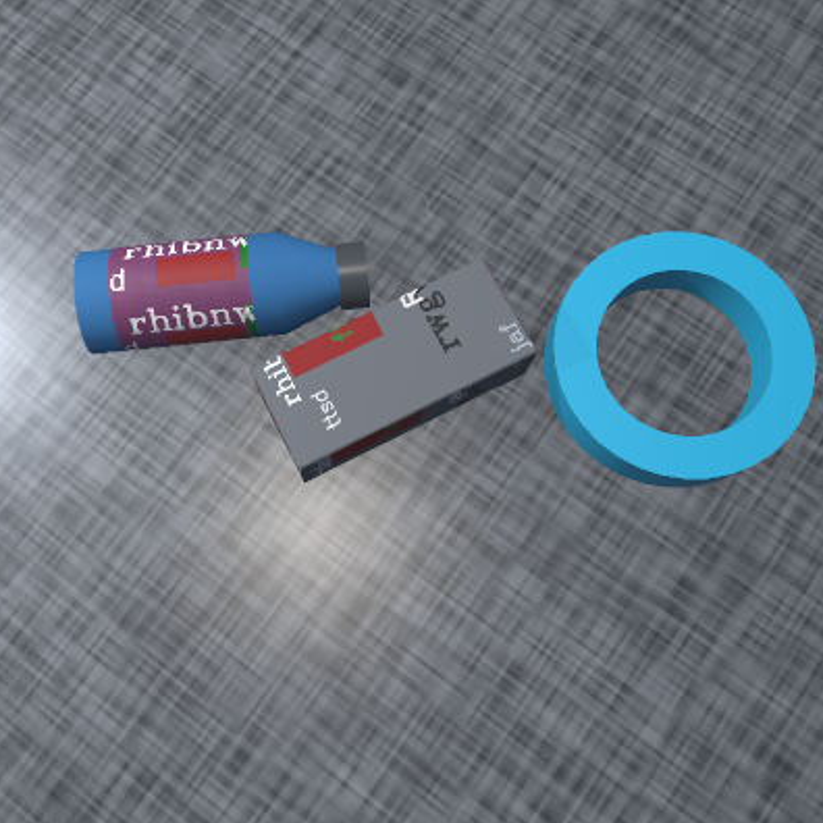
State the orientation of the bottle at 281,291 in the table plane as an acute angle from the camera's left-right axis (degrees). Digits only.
7

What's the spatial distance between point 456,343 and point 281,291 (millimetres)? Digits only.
78

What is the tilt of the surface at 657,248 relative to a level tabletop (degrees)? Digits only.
0

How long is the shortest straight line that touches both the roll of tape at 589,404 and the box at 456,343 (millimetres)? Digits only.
9

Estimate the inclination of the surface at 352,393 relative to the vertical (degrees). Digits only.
90

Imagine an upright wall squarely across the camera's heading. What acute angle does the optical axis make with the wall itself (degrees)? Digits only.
14

